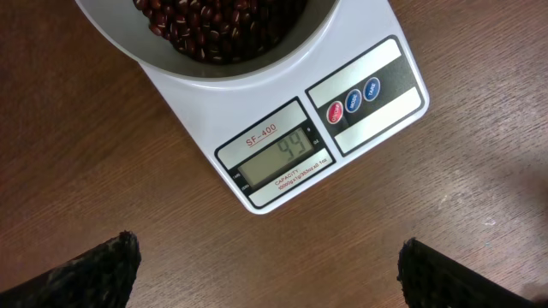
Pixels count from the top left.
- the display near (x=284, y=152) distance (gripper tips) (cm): 10.6
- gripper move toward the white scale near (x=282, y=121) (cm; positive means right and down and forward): 0.6, -1.0, 10.8
